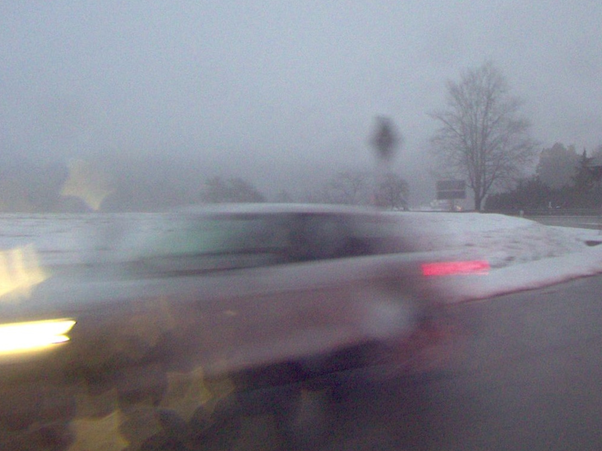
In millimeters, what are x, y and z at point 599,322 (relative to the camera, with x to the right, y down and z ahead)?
(3707, 1175, 6945)

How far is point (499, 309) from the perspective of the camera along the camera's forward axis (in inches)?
214

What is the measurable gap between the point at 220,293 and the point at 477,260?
2516 millimetres

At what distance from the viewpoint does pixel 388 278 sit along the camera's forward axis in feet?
15.6

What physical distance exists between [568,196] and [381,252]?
73.8 metres

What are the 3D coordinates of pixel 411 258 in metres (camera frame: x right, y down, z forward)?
(0.94, 0.27, 4.93)

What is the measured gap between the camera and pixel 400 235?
489 cm

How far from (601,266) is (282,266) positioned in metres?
11.1

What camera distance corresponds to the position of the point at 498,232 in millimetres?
17063

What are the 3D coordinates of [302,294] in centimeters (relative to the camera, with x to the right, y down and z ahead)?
(2, 48, 433)

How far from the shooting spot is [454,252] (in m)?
5.18

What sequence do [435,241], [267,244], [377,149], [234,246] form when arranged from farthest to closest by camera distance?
[377,149] → [435,241] → [267,244] → [234,246]

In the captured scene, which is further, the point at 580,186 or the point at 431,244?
the point at 580,186

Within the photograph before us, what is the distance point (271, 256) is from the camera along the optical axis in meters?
4.34

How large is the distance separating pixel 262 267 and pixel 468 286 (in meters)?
2.01

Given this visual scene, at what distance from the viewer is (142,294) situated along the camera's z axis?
389 cm

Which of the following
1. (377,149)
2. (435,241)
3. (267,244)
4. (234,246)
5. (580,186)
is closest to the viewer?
(234,246)

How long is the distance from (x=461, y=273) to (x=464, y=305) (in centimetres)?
29

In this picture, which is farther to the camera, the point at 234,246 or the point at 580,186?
the point at 580,186

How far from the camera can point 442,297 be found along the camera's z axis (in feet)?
16.4

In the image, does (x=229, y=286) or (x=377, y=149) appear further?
(x=377, y=149)

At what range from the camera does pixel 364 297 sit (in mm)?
4586

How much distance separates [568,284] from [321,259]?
787cm
